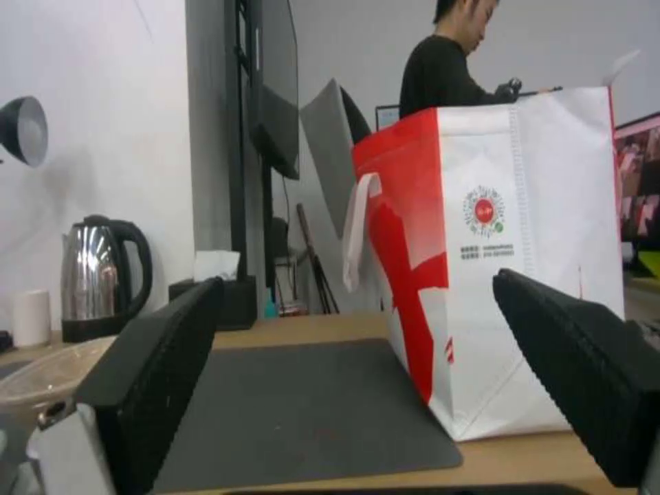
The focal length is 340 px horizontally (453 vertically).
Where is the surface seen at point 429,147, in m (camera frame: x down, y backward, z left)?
(-0.083, -0.368, -0.109)

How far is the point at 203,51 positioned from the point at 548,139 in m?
0.961

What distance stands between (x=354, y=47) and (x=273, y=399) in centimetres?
270.4

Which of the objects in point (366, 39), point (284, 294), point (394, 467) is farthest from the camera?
point (366, 39)

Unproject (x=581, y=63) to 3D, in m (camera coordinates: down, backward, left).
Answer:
(-1.119, -2.669, -2.023)

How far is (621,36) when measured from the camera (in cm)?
265.1

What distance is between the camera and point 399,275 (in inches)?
15.84

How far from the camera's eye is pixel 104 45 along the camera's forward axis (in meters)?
0.888

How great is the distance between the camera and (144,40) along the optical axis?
2.919 feet

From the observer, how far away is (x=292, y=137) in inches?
56.08

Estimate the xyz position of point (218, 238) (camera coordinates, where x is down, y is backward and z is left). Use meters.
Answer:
(-0.023, -1.090, 0.364)

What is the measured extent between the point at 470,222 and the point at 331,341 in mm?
424

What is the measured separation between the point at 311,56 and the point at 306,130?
3.567ft

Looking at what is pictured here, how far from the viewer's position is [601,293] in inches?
13.29

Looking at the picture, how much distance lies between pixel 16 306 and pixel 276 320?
0.580 meters

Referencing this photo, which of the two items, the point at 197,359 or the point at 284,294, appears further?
the point at 284,294

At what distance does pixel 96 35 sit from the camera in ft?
2.907

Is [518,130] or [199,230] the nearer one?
[518,130]

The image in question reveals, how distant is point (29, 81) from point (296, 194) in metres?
2.250

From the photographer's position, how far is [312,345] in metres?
0.698

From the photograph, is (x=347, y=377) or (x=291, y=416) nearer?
(x=291, y=416)

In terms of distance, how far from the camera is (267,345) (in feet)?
2.302

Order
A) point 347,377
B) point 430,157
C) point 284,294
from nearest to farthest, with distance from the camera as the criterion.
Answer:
point 430,157 → point 347,377 → point 284,294
